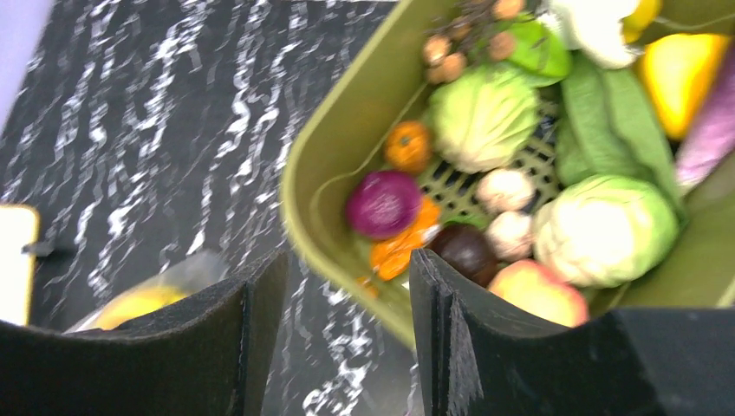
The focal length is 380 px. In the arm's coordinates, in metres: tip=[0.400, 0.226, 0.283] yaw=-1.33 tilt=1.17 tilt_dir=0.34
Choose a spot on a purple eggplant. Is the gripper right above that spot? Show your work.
Purple eggplant: at (708, 145)
Where the gripper would land: (413, 295)
Error right in the image ~ 0.246 m
Error up in the image ~ 0.102 m
Image right, in the arm's axes = (cos(yaw), sin(yaw)) = (cos(-1.33), sin(-1.33)) = (0.238, -0.971)
Image up, in the arm's axes = (-sin(yaw), cos(yaw)) = (0.971, 0.238)
Move = error right * image right + error up * image up = 0.246 * (0.238, -0.971) + 0.102 * (0.971, 0.238) = (0.158, -0.215) m
Target = tip + move = (0.400, 0.226) + (0.158, -0.215) = (0.558, 0.011) m
Length of the move = sqrt(0.158**2 + (-0.215)**2) = 0.267 m
Lined up (within 0.02 m)? 0.267 >= 0.02, so no
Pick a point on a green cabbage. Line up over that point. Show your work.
Green cabbage: at (483, 110)
Where the gripper would land: (413, 295)
Error right in the image ~ 0.077 m
Error up in the image ~ 0.145 m
Image right, in the arm's axes = (cos(yaw), sin(yaw)) = (cos(-1.33), sin(-1.33)) = (0.238, -0.971)
Image up, in the arm's axes = (-sin(yaw), cos(yaw)) = (0.971, 0.238)
Move = error right * image right + error up * image up = 0.077 * (0.238, -0.971) + 0.145 * (0.971, 0.238) = (0.159, -0.040) m
Target = tip + move = (0.400, 0.226) + (0.159, -0.040) = (0.559, 0.186) m
Length of the move = sqrt(0.159**2 + (-0.040)**2) = 0.164 m
Lined up to begin with (within 0.02 m)? 0.164 >= 0.02, so no
